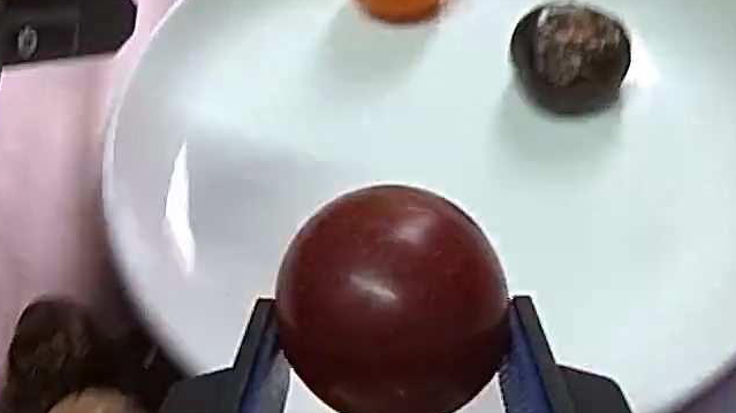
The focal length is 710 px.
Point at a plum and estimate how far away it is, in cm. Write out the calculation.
Location: (394, 289)
Edge pixels: (275, 306), (507, 306)
Size in the image = 507 - 275 = 232 px
True size ~ 3.7 cm
Distance from the camera = focal length * true size / size in the image = 710 * 3.7 / 232 = 11.3 cm
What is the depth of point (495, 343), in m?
0.109
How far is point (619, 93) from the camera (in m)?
0.262
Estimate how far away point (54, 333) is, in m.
0.207
